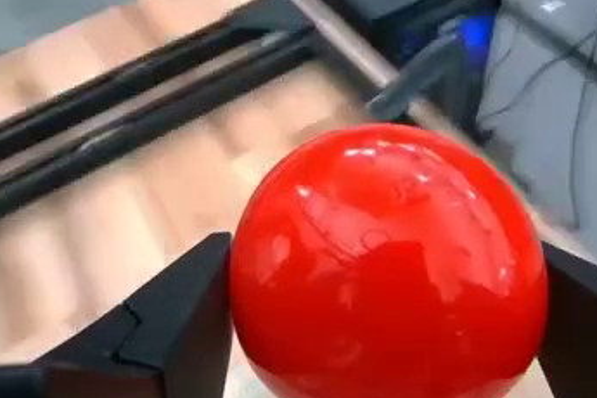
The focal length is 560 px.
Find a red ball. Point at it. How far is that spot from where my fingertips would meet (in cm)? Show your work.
Where the fingertips would meet: at (380, 265), depth ~ 10.9 cm
Red ball: at (390, 267), depth ~ 7.8 cm
Forward = object depth - fingertip depth = 7.8 - 10.9 = -3.1 cm
Right of the fingertips ~ -0.2 cm
Down from the fingertips ~ -0.5 cm
Total distance = sqrt(forward**2 + right**2 + down**2) = sqrt((-3.1)**2 + (-0.2)**2 + (-0.5)**2) = 3.1 cm
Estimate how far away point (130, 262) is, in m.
0.378
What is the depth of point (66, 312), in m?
0.360
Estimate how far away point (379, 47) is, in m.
0.782
